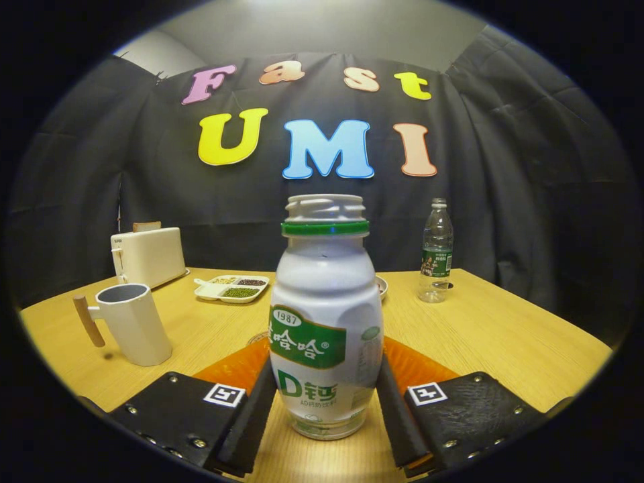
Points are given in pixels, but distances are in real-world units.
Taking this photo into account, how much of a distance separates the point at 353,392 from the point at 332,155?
0.841 metres

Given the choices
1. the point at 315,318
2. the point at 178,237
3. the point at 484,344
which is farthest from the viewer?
the point at 178,237

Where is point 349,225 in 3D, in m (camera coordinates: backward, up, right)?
(-0.085, 0.007, 0.011)

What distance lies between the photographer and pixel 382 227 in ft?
2.634

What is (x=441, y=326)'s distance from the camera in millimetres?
281

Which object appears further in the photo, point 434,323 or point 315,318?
point 434,323

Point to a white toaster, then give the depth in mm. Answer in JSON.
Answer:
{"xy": [149, 256], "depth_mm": 438}

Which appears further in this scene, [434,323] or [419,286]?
[419,286]

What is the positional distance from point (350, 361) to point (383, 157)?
0.856m

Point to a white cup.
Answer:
[134, 325]

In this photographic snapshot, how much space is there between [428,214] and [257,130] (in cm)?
80.6

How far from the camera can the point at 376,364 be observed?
0.301ft

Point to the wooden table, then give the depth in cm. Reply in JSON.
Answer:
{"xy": [498, 335], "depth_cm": 21.4}

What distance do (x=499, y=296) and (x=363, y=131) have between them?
0.801 metres

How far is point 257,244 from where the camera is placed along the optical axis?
816 mm

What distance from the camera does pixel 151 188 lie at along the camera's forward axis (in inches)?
32.08

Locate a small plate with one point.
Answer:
(382, 287)

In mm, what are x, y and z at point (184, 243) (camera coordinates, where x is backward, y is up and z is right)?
(-821, -2, -594)

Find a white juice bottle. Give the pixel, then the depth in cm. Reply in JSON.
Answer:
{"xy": [325, 315], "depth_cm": 7.8}

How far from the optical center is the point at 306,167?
0.792 meters

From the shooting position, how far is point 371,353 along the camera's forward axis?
87 millimetres

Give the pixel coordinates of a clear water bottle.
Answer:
[436,251]

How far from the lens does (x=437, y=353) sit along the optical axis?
21.4cm
